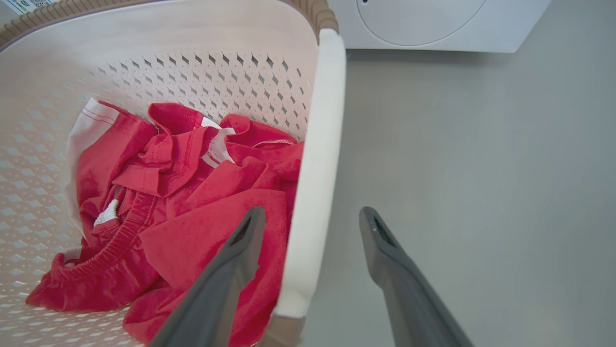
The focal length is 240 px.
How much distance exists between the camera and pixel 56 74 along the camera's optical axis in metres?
0.187

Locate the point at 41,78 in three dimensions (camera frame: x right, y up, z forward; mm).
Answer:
(-218, 93, 184)

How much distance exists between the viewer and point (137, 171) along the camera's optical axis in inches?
7.75

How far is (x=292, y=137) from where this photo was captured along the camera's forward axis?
20.0 cm

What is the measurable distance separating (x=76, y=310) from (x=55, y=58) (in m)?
0.195

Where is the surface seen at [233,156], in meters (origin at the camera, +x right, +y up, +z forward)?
(-0.060, 0.029, 0.191)

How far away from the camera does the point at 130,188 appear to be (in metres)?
0.193

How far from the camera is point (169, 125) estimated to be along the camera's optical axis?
0.695 feet

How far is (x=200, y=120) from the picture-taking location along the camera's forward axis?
0.212 meters

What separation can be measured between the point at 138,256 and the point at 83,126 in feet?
0.448

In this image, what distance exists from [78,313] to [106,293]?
25 mm

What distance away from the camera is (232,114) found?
20.1cm

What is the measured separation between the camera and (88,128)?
0.701ft

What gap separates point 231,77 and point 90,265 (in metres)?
0.172

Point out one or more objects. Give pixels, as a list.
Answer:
- white washing machine (433, 24)
